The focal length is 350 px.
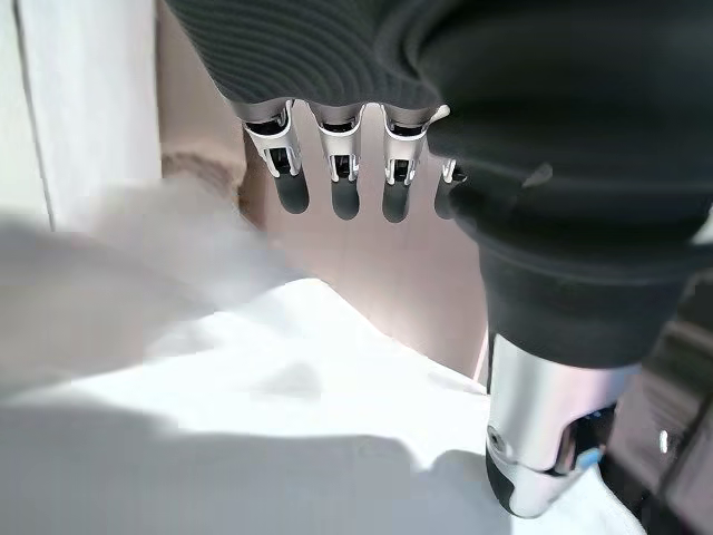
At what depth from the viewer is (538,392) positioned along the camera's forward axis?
7.0 centimetres

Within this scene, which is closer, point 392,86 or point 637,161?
point 637,161

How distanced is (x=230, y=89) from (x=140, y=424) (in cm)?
8.3

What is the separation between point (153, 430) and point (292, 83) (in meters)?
0.085

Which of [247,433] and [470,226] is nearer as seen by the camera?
[470,226]

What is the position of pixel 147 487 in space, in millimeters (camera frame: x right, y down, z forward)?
(-45, 39, 72)

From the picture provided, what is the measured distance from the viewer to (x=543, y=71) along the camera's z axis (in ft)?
0.156

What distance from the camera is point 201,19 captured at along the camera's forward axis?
0.065m

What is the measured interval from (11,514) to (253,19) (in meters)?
0.121

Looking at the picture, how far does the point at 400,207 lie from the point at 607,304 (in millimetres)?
132

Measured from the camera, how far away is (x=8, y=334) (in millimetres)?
94

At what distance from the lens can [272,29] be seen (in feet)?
0.208

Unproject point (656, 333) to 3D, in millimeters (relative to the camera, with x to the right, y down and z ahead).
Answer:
(50, 7, 64)

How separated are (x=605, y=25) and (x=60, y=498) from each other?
0.388 ft

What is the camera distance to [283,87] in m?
0.080

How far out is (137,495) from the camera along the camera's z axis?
7.1cm

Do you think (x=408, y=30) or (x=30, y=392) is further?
(x=30, y=392)

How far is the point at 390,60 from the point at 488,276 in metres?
0.044

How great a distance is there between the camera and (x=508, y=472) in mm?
87

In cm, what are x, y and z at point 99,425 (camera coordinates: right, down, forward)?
(-6.3, 3.0, 8.2)

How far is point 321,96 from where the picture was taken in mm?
83
